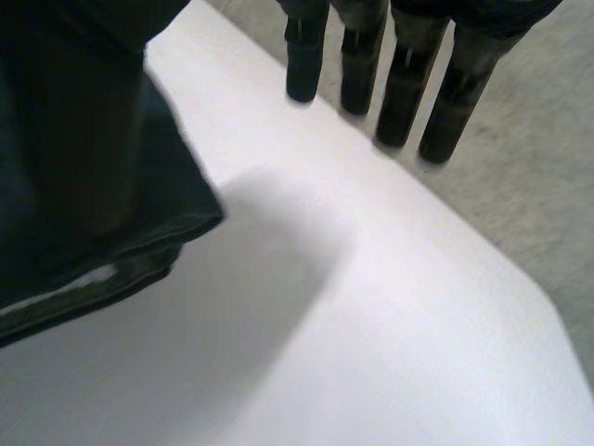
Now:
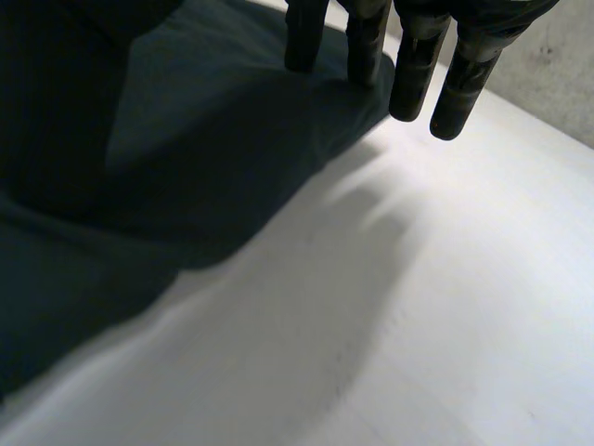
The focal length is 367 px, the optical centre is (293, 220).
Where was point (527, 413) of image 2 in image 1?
out of view
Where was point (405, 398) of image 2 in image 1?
out of view
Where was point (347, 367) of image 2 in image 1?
out of view
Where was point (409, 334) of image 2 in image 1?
out of view
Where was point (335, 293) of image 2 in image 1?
out of view
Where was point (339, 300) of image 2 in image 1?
out of view
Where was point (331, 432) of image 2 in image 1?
out of view
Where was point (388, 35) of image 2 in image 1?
[212, 8]
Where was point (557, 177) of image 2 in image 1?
[325, 176]
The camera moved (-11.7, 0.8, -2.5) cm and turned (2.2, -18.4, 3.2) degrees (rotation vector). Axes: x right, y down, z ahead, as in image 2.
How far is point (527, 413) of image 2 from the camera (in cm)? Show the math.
Match in image 1: out of view, so can't triangulate
Depth ≈ 13.5 cm
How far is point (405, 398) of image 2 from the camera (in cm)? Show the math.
Match in image 1: out of view, so can't triangulate
Depth ≈ 12.4 cm
